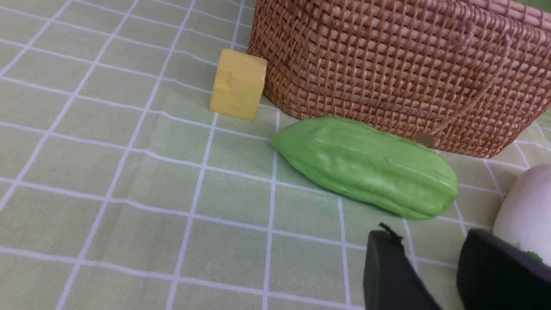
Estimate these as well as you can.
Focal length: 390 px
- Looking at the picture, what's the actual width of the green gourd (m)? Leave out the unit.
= 0.047
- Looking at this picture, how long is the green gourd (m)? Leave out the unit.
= 0.122
